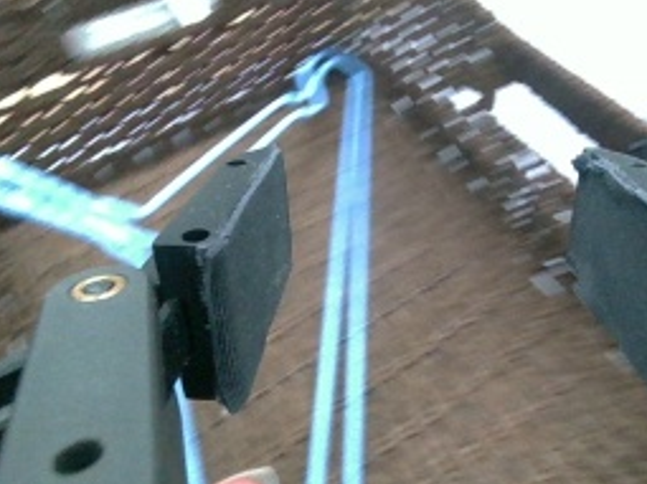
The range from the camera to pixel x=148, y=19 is 12.7 inches.
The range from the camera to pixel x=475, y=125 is 11.2 inches.
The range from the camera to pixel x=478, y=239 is 11.8 inches.
